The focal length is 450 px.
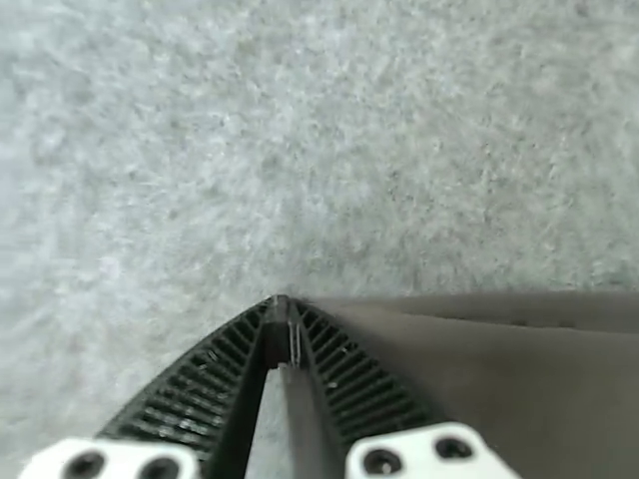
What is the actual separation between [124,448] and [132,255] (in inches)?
2.48

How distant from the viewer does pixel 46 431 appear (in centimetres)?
13.5

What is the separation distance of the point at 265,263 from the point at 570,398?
0.098m

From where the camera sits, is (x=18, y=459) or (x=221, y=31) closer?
(x=221, y=31)

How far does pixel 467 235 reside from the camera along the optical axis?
12.9 centimetres

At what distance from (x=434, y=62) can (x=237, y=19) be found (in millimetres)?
52

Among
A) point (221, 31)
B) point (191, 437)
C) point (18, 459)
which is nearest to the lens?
point (191, 437)

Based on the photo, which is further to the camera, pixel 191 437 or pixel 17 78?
pixel 17 78

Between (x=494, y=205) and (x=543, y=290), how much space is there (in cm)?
2.9

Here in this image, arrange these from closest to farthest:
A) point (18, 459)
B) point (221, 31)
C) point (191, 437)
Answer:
1. point (191, 437)
2. point (221, 31)
3. point (18, 459)

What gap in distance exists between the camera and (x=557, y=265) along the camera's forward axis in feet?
0.431

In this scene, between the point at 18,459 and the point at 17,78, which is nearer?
the point at 17,78

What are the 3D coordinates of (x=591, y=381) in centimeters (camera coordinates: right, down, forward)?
(8.2, 4.3, 13.3)

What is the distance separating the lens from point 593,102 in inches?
4.84

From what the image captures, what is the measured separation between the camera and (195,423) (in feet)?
0.269

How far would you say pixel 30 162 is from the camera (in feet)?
0.393

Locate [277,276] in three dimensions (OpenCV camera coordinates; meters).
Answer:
(-0.009, 0.012, 0.128)

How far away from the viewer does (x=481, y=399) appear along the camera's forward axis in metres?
0.133

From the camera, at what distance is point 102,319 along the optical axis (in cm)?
12.9

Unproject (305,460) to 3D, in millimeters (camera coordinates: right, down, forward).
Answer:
(-1, 68, 138)

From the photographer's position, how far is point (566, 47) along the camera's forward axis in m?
0.120

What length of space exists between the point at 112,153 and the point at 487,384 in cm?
12.3

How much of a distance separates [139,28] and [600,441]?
17.6 centimetres
